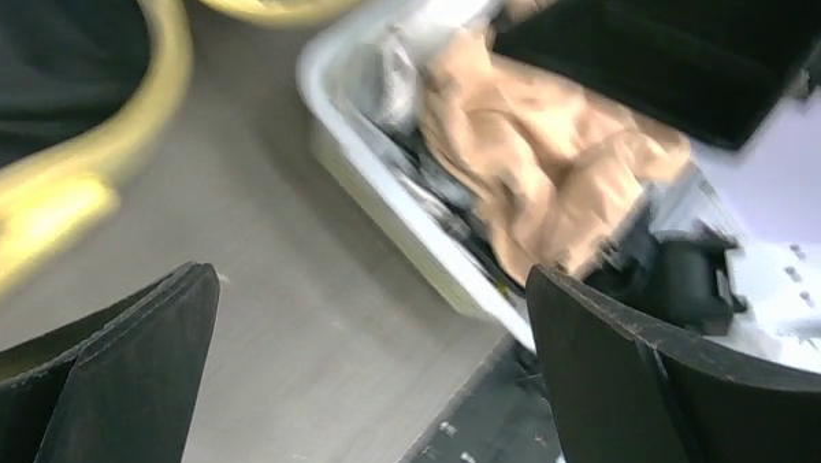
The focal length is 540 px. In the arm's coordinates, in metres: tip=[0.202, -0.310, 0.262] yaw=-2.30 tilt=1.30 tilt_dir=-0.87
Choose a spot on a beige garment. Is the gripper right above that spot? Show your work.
Beige garment: pixel (554, 159)
Where the gripper would land: (208, 367)
Error right in the picture ≈ 0.211 m
Error up in the picture ≈ 0.145 m
Picture right, in the arm's axes = (cos(yaw), sin(yaw)) = (cos(-2.30), sin(-2.30)) = (-0.666, -0.746)
Picture up, in the arm's axes = (-sin(yaw), cos(yaw)) = (0.746, -0.666)
Move = error right × picture right + error up × picture up = 0.211 × (-0.666, -0.746) + 0.145 × (0.746, -0.666) = (-0.032, -0.254) m
Target = tip + move = (0.202, -0.310) + (-0.032, -0.254) = (0.170, -0.564) m
Length of the move = √((-0.032)² + (-0.254)²) = 0.256 m
Lined up (within 0.02 m)? 0.256 ≥ 0.02, so no
